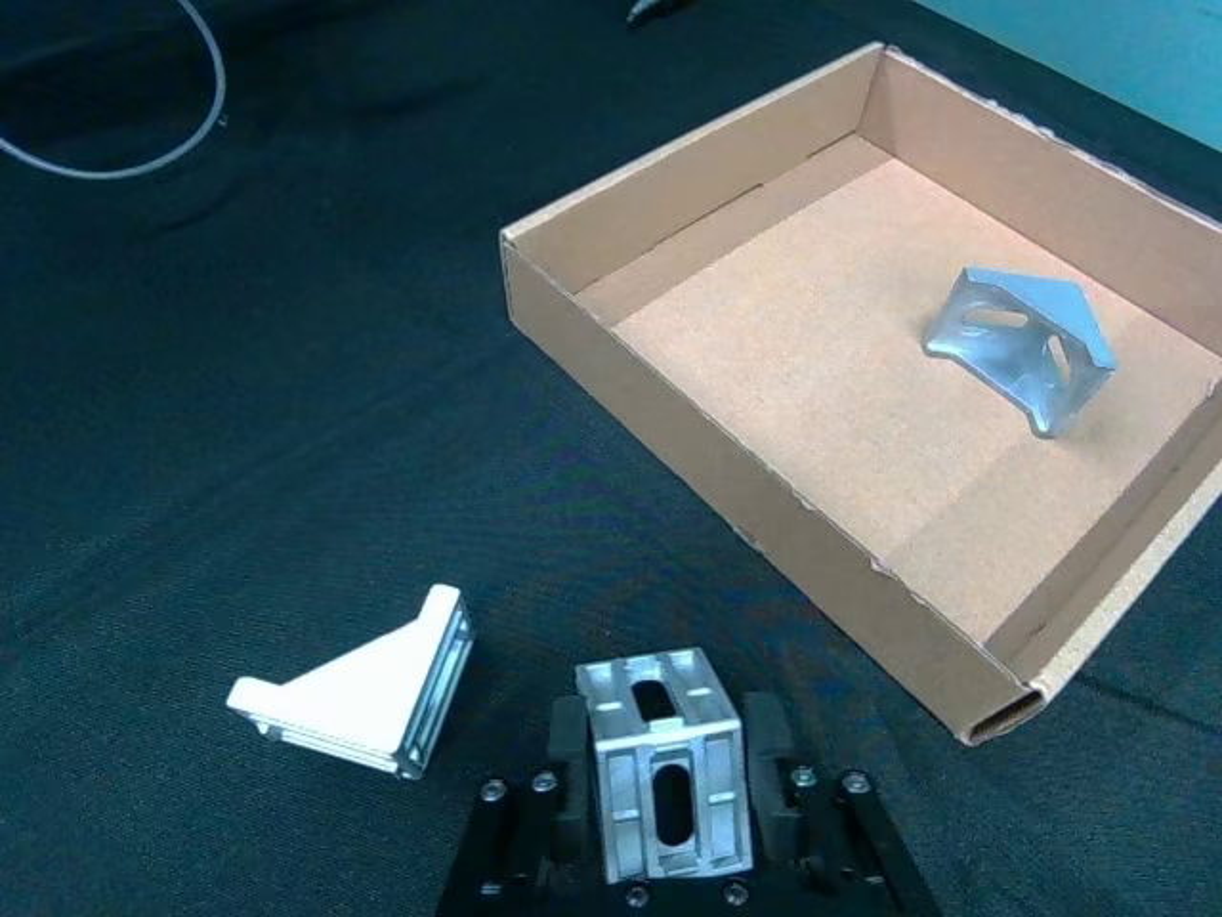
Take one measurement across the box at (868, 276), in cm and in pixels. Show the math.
Real size ≈ 20.2 cm
Endpoints: (707, 127), (1167, 555)
Size in pixels = √((1167 - 707)² + (555 - 127)²) = 628 px
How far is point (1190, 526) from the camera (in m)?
0.19
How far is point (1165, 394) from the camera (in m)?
0.27
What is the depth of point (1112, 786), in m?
0.19
